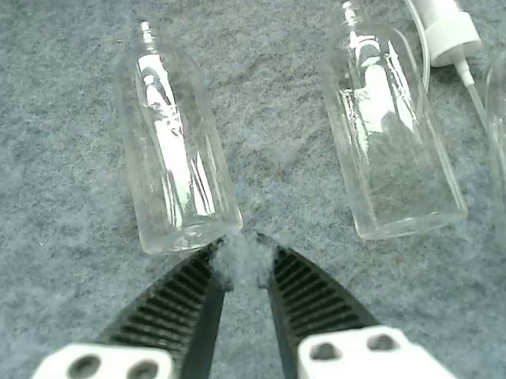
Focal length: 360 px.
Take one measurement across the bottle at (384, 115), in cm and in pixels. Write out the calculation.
Physical size ≈ 4.4 cm
Edge pixels: (332, 129), (428, 105)
Size in the image = sqrt((428 - 332)^2 + (129 - 105)^2) = 99 px
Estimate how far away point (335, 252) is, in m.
0.16
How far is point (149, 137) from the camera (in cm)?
15.4
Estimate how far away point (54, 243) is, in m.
0.17
